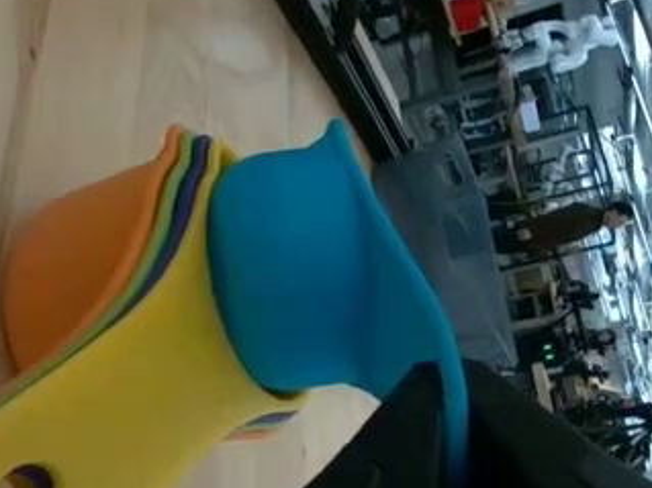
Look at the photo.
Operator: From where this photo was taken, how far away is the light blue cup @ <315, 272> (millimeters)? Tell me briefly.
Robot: Roughly 129 mm.
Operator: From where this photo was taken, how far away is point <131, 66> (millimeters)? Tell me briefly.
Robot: Roughly 270 mm.
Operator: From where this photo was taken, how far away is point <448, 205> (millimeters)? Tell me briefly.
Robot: Roughly 600 mm.
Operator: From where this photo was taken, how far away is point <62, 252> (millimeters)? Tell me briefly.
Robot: Roughly 171 mm.
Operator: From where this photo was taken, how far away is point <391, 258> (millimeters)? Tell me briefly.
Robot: Roughly 117 mm.
